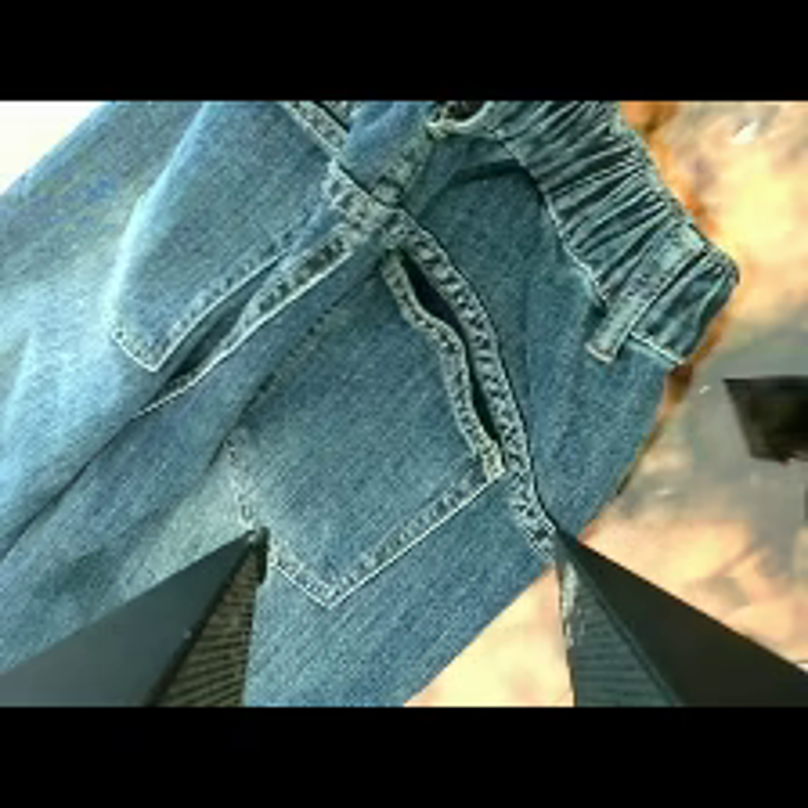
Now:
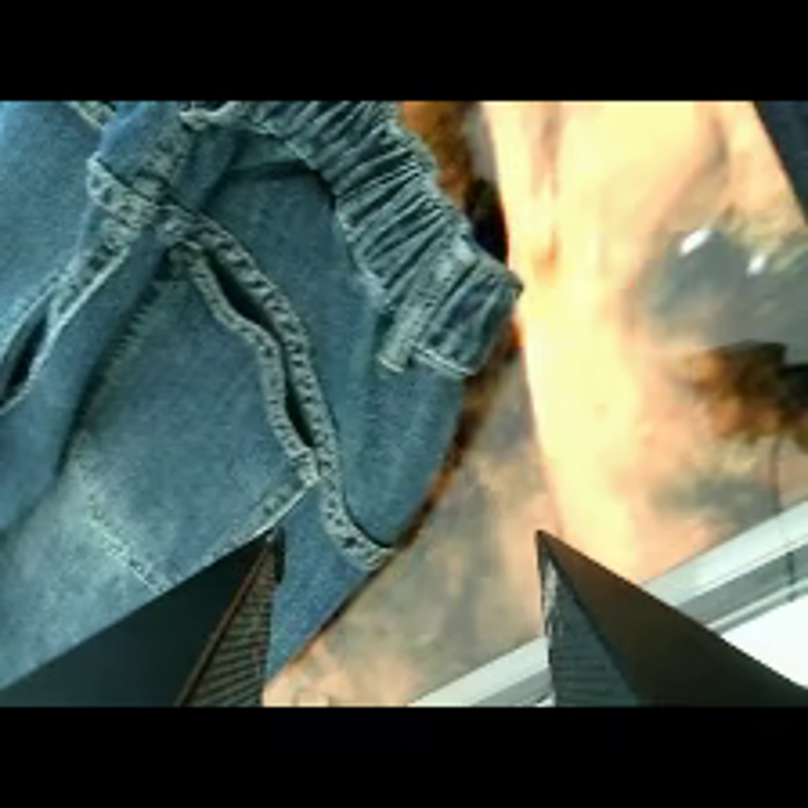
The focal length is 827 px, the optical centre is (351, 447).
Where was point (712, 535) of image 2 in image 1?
out of view
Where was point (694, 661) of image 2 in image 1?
on the gripper
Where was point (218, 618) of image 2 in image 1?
on the gripper
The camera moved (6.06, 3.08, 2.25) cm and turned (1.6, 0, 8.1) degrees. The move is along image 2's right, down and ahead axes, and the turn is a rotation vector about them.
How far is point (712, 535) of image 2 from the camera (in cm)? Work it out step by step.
Match in image 1: out of view, so can't triangulate
Depth ≈ 28.9 cm
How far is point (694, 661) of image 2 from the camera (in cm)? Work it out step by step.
Match in image 1: it moves with the camera, so can't triangulate
Depth ≈ 11.5 cm
